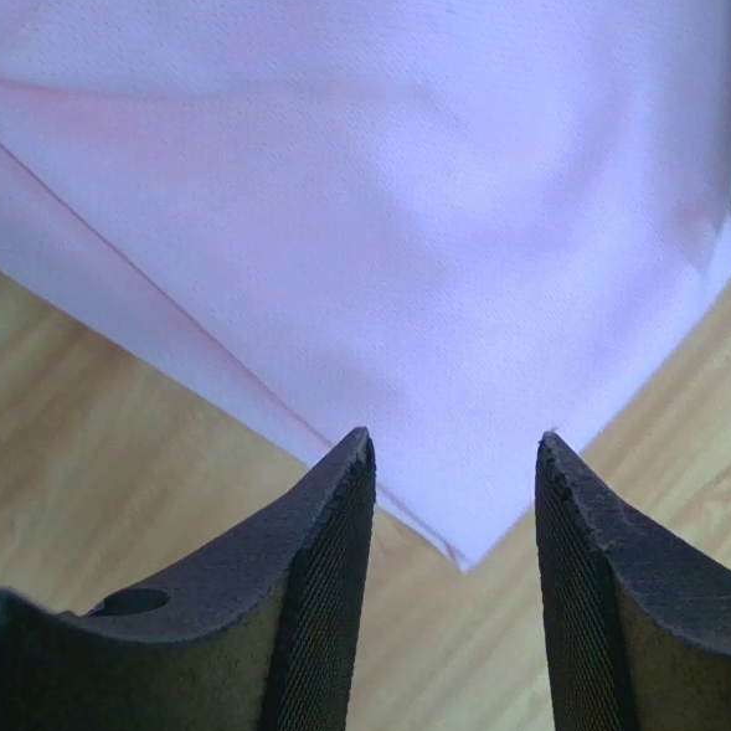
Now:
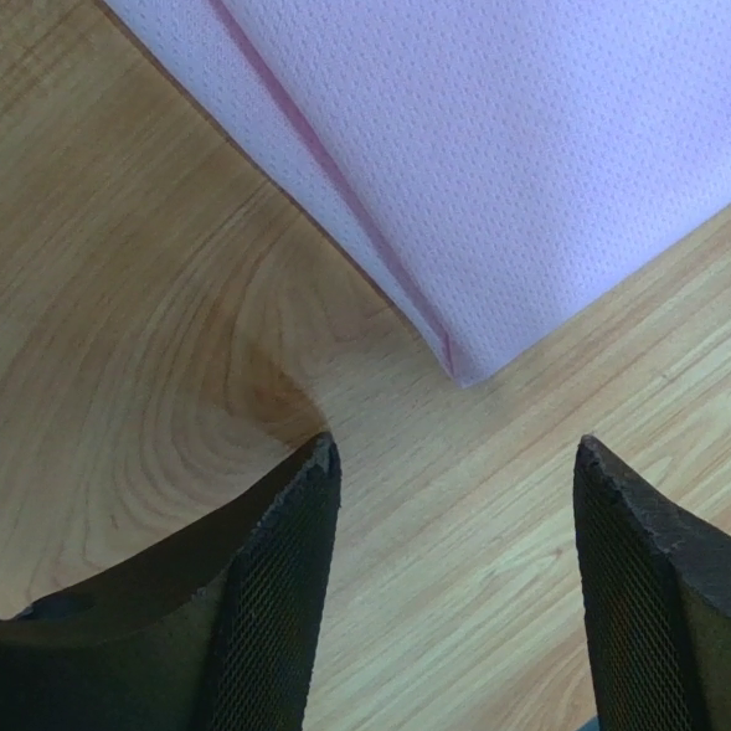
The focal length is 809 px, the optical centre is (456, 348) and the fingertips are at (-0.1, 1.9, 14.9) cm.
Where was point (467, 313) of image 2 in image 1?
[455, 523]
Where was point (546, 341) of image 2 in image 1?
[515, 529]
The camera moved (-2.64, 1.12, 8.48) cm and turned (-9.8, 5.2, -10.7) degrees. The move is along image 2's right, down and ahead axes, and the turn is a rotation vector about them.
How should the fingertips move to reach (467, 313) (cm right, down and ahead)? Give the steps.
In image 1: (455, 523)
Lens distortion: small
Without the rotation = (455, 523) rotated by (9.8, -5.2, 10.7) degrees = (363, 373)
Shift in x = 363 - 467 = -104 px
Pixels from centre = 363 - 456 = -93 px
Depth = (focal length · move right - pixels from centre · move ahead) / shift = (809 · (-2.64) - (-93) · 8.48) / (-104) = (-2135.76 - (-788.64)) / (-104) = -1347.12 / (-104) = 13.0 cm
Right of the camera = (x - centre x) · depth / focal length = (467 - 456) · 13.0 / 809 = 0.2 cm
Down from the camera = (y - centre y) · depth / focal length = (313 - 348) · 13.0 / 809 = -0.6 cm
Offset = (right, down, depth) - fingertips = (0.2, -0.6, 13.0) - (-0.1, 1.9, 14.9) = (0.3, -2.5, -1.9) cm
If I closed now, would that point be between the fingertips? no
